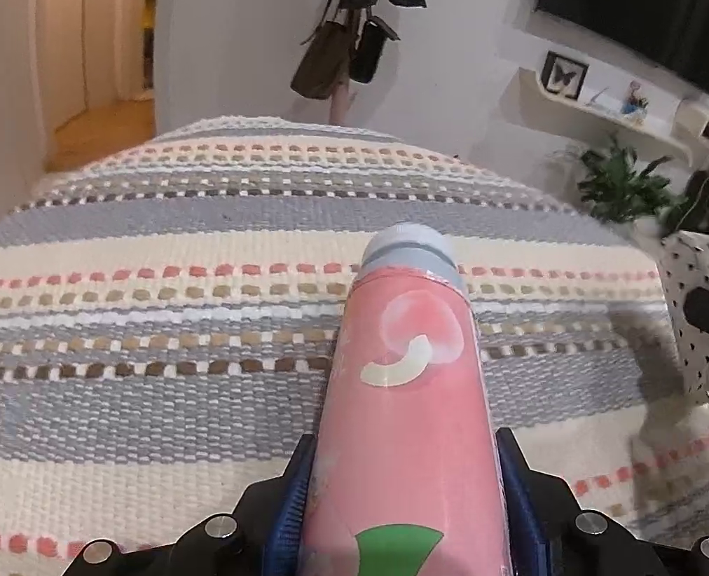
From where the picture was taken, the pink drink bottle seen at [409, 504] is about 77 mm away.
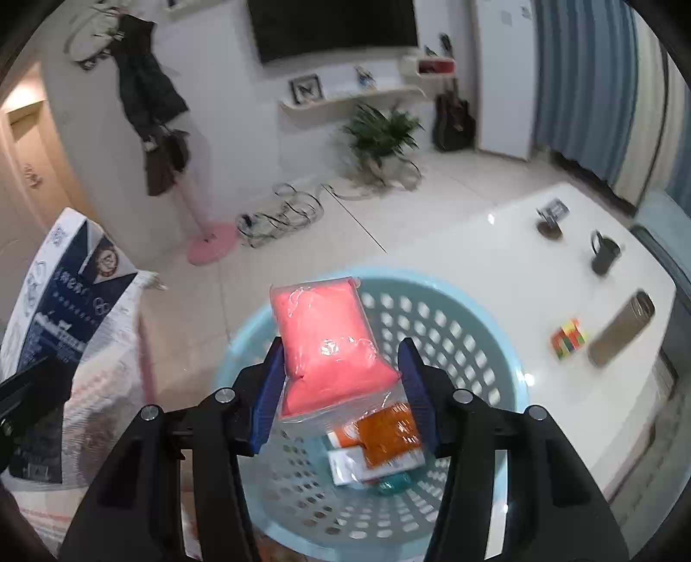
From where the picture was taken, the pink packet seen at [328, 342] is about 106 mm away.
